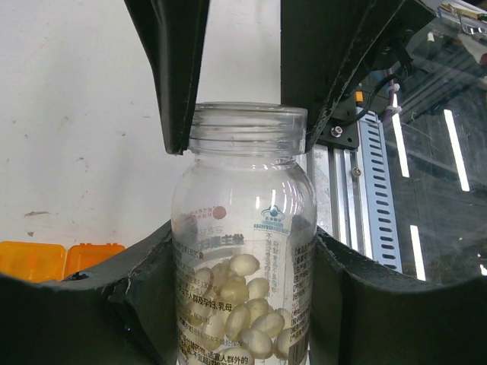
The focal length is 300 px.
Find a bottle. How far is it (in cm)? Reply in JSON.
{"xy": [244, 212], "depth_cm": 8.7}
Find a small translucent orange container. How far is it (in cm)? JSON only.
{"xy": [36, 262], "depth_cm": 19.8}
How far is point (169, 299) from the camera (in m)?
0.103
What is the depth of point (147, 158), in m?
0.279
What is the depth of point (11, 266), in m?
0.189
